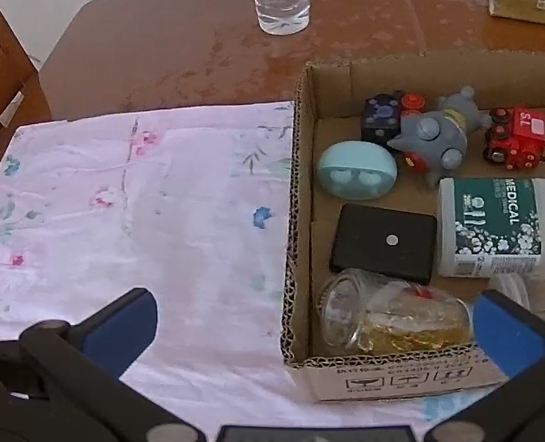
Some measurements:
Work out whether pixel (27,213) or pixel (397,347) is the more distant one. Pixel (27,213), it's more distant.
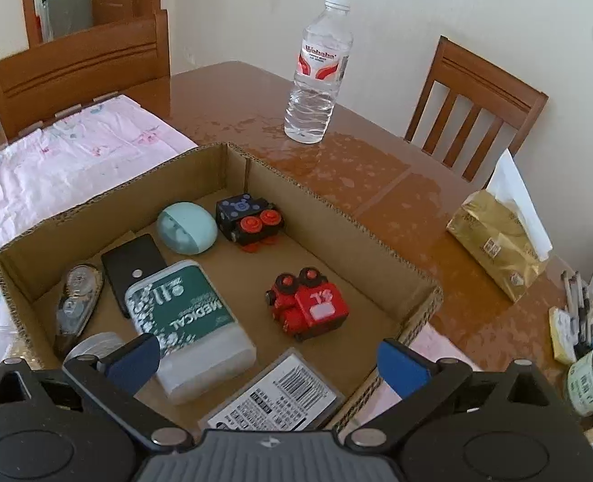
Work out whether pixel (404,341) or pixel (466,20) is the more distant one. Pixel (466,20), it's more distant.
